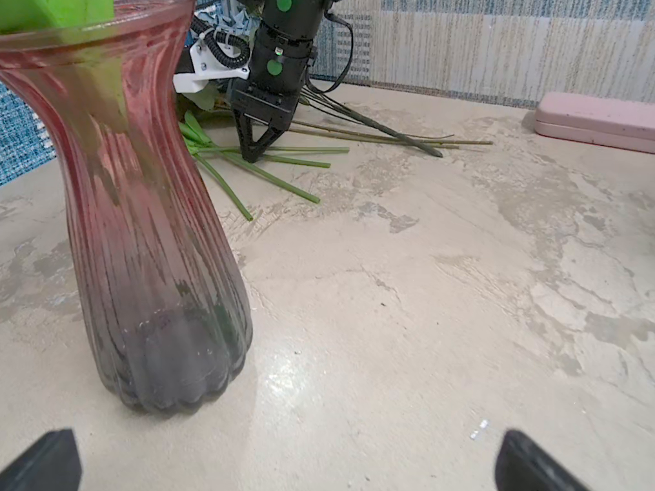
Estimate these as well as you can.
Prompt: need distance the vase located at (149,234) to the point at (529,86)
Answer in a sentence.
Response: A straight line from the vase located at (149,234) to the point at (529,86) would be 62.7 centimeters long.

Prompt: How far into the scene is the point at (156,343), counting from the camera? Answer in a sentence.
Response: From where the picture was taken, the point at (156,343) is about 23.8 centimeters away.

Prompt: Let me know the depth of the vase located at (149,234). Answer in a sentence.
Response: The vase located at (149,234) is at a depth of 21.0 centimeters.

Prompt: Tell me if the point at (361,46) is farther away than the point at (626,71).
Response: Yes

